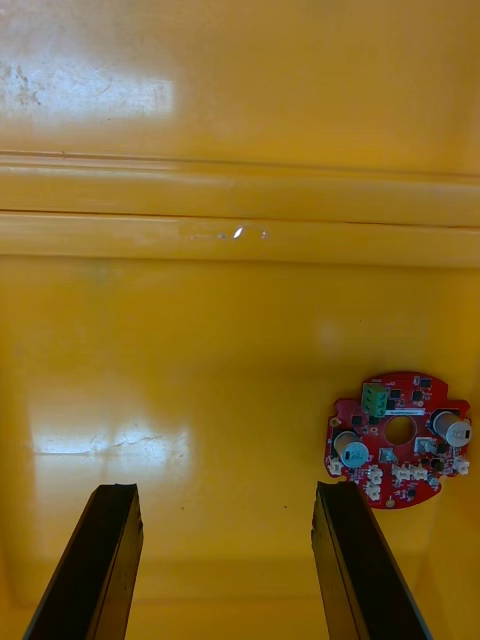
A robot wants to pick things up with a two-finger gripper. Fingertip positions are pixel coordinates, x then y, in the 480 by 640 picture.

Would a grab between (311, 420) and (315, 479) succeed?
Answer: No

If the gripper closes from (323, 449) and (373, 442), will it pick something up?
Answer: Yes

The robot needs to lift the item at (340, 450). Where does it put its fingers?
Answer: [[320, 460], [377, 430]]

